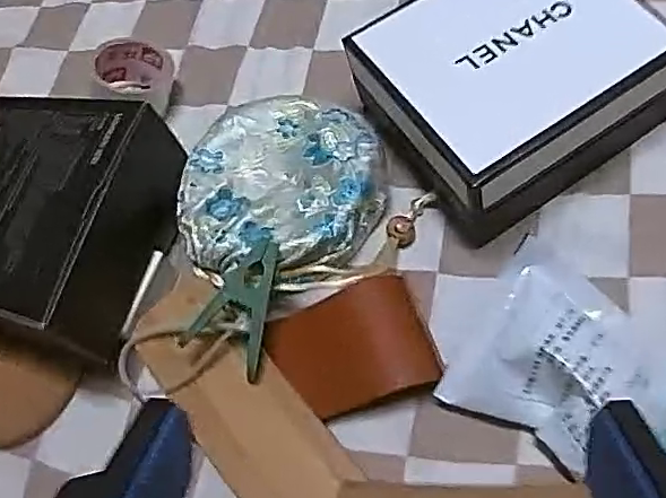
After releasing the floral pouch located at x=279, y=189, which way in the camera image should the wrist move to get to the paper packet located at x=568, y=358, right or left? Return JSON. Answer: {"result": "right"}
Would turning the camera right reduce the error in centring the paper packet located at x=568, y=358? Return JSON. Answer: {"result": "yes"}
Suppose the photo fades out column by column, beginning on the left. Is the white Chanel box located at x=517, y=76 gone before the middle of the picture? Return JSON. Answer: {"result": "no"}
